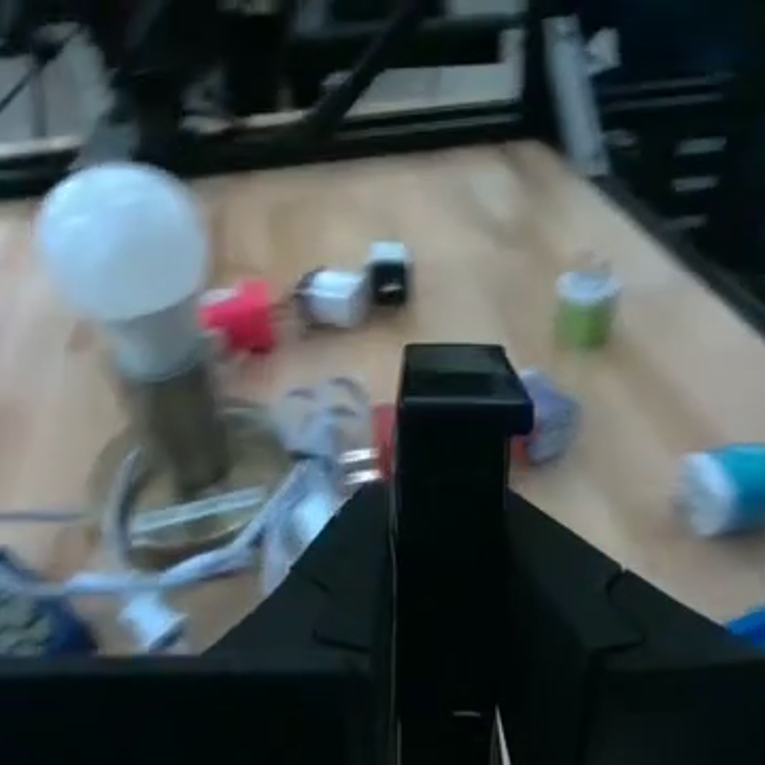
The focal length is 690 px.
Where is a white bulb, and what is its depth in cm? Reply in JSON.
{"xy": [122, 222], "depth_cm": 23.0}
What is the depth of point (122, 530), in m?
0.286
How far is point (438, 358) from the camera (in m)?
0.094
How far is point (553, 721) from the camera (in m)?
0.069
